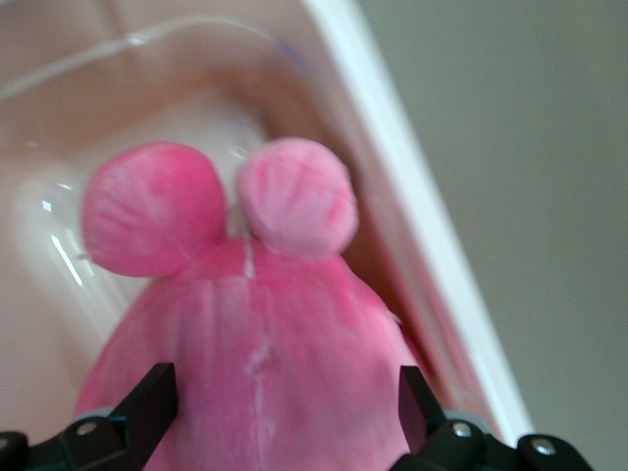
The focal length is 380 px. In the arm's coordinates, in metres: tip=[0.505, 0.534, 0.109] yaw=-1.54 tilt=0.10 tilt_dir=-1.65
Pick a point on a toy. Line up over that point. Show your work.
Toy: pixel (287, 350)
Going straight down, the gripper lands at: (291, 375)
Offset right in the picture ~ -0.002 m
Offset up in the picture ~ 0.014 m
Picture right, in the arm's axes = (cos(yaw), sin(yaw)) = (cos(-1.54), sin(-1.54)) = (0.031, -1.000)
Picture up, in the arm's axes = (-sin(yaw), cos(yaw)) = (1.000, 0.031)
Move = offset right * picture right + offset up * picture up = -0.002 * (0.031, -1.000) + 0.014 * (1.000, 0.031) = (0.014, 0.002) m
Target = tip + move = (0.505, 0.534) + (0.014, 0.002) = (0.519, 0.536) m
Length of the move = sqrt(0.014**2 + 0.002**2) = 0.014 m
Lined up before moving (within 0.02 m)? 0.014 < 0.02, so yes
